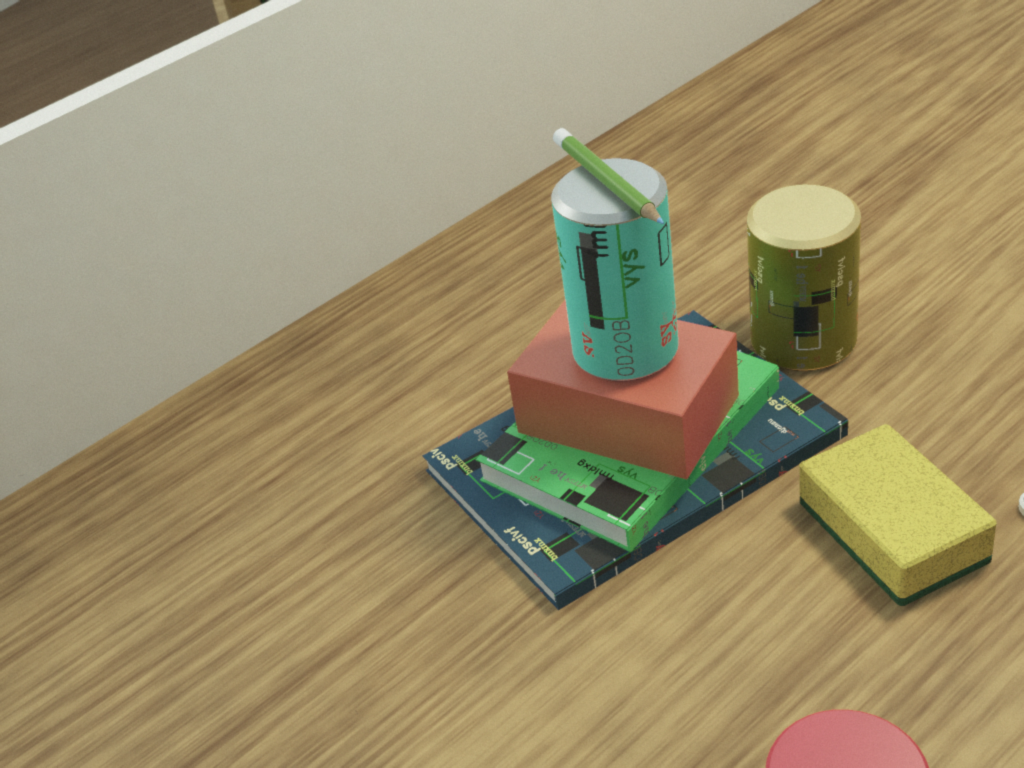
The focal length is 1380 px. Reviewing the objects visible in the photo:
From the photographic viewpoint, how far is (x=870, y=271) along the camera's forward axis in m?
1.03

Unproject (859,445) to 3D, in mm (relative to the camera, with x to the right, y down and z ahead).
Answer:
(213, 38, 845)

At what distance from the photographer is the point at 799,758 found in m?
0.61

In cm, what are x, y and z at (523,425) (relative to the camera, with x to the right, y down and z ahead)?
(0.7, 2.7, 89.0)

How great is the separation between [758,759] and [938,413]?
295 millimetres

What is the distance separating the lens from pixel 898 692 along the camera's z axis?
0.75 meters

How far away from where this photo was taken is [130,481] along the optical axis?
96.6cm

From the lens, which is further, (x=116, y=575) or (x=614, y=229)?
(x=116, y=575)

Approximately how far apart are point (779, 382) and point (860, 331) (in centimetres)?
9.2

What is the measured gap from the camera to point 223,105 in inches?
37.77

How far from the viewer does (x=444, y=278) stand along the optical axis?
1102mm

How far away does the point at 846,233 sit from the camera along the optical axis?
891 millimetres

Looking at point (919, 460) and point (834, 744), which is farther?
point (919, 460)

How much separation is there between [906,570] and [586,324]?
0.23 metres

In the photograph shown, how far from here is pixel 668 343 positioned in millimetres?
833

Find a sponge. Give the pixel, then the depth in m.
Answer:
(896,514), 0.798 m

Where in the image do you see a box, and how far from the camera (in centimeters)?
[628, 412], 83.2 centimeters

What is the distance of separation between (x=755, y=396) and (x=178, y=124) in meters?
0.43
